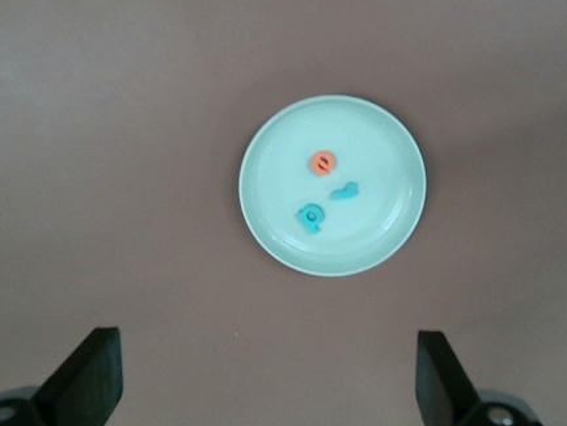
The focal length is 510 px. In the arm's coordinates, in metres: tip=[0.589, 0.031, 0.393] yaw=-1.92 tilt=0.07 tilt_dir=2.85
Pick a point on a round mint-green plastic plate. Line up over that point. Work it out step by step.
Round mint-green plastic plate: at (360, 227)
Going straight down, the gripper lands at: (291, 146)
Error right in the image ≈ 0.076 m
Error up in the image ≈ -0.094 m
Image right, in the arm's axes = (cos(yaw), sin(yaw)) = (cos(-1.92), sin(-1.92)) = (-0.342, -0.940)
Image up, in the arm's axes = (-sin(yaw), cos(yaw)) = (0.940, -0.342)
Move = error right × image right + error up × image up = 0.076 × (-0.342, -0.940) + (-0.094) × (0.940, -0.342) = (-0.114, -0.039) m
Goal = tip + move = (0.589, 0.031) + (-0.114, -0.039) = (0.475, -0.008) m
Distance to move = √((-0.114)² + (-0.039)²) = 0.120 m
Lined up before moving (within 0.02 m)? 0.120 ≥ 0.02, so no
